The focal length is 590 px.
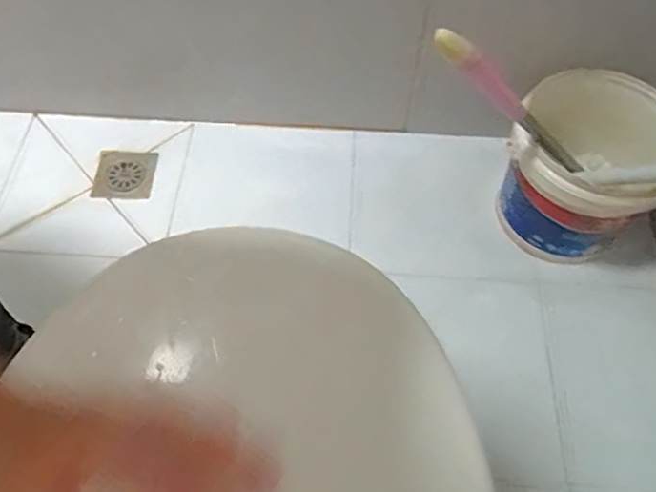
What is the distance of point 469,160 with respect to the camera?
106.0 cm

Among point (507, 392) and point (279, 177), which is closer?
point (507, 392)

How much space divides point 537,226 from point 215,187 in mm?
555

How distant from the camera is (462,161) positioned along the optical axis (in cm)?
105.8

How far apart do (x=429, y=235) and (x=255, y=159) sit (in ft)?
1.16

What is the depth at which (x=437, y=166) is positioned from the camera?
1056 mm

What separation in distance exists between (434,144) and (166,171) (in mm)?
497

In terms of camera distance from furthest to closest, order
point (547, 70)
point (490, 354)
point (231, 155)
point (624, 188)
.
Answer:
point (231, 155) > point (547, 70) > point (490, 354) > point (624, 188)

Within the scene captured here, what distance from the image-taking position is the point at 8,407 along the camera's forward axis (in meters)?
0.28

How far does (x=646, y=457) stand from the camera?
781 mm

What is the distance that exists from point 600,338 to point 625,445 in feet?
0.50

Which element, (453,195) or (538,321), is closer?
(538,321)

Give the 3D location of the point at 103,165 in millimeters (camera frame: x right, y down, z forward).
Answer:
(-415, -149, 1082)

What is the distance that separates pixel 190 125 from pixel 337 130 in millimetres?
281

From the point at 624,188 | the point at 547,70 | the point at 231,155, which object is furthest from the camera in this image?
the point at 231,155

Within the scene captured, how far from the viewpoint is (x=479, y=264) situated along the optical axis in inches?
37.06

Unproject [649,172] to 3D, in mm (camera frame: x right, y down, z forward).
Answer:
(428, -98, 781)

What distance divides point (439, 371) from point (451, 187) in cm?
65.0

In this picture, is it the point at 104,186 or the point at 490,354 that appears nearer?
the point at 490,354

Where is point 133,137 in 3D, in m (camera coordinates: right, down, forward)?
(-0.370, -0.207, 1.118)

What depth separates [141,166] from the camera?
1.09 metres

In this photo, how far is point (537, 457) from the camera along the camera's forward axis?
0.81m

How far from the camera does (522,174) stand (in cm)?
86.9
